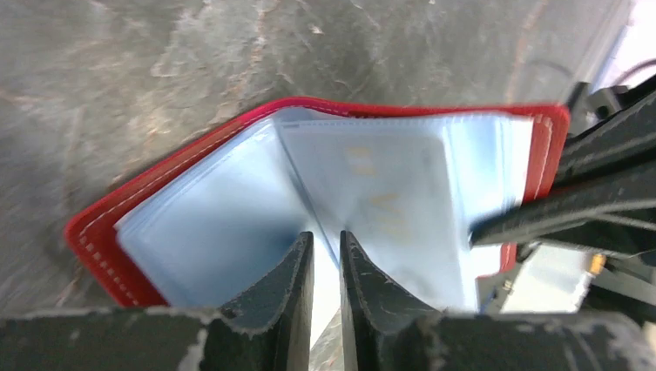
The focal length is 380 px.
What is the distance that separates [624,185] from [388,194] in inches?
2.68

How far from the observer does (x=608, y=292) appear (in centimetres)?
351.1

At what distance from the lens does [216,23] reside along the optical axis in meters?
0.111

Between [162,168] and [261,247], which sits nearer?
[162,168]

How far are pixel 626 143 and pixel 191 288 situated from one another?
0.138 meters

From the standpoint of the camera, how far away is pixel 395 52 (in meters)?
0.173

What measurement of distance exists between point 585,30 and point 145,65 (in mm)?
441

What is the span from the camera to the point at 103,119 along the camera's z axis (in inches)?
3.77

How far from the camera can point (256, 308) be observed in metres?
0.076

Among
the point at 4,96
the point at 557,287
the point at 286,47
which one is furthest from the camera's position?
the point at 557,287

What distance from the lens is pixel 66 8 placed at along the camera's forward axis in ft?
0.282

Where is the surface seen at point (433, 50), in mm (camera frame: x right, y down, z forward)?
(54, -70, 194)

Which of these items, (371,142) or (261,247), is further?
(261,247)

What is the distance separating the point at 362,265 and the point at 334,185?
3.5cm

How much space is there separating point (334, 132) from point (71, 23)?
0.234 feet

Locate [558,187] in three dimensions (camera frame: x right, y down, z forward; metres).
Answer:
(0.073, 0.001, 0.119)

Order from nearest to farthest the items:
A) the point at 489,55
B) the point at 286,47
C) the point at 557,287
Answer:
the point at 286,47 → the point at 489,55 → the point at 557,287

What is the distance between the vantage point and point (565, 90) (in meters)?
0.376

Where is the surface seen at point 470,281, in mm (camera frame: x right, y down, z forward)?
(52, 35, 136)

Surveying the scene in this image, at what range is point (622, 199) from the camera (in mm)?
108

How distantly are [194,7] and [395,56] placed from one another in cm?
9.7

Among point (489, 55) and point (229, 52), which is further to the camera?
point (489, 55)

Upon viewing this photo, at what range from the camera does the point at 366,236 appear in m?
0.139
